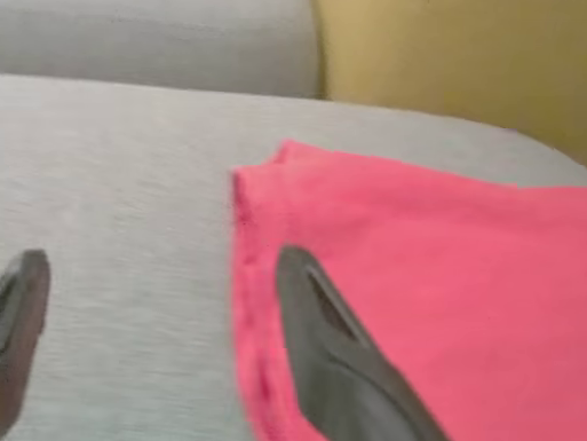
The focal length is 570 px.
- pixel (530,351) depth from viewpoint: 190 millimetres
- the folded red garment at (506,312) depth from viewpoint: 197 millimetres
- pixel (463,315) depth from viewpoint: 195 millimetres
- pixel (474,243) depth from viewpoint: 212 millimetres
